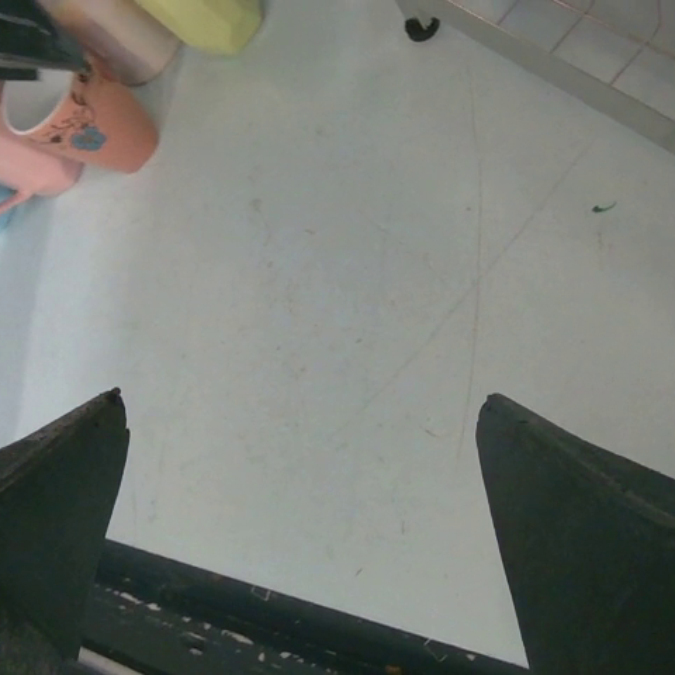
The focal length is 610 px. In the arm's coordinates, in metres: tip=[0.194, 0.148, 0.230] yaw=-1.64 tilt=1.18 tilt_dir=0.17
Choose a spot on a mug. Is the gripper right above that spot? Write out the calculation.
Mug: at (76, 113)
Going straight down, the gripper lands at: (501, 444)
Error right in the image: about -0.265 m
Error up in the image: about 0.240 m
Image right, in the arm's axes = (cos(yaw), sin(yaw)) = (cos(-1.64), sin(-1.64)) = (-0.069, -0.998)
Image up, in the arm's axes = (-sin(yaw), cos(yaw)) = (0.998, -0.069)
Move = error right * image right + error up * image up = -0.265 * (-0.069, -0.998) + 0.240 * (0.998, -0.069) = (0.258, 0.248) m
New position = tip + move = (0.194, 0.148) + (0.258, 0.248) = (0.452, 0.396) m
Length of the move = sqrt(0.258^2 + 0.248^2) = 0.358 m
Lined up (within 0.02 m)? 0.358 >= 0.02, so no
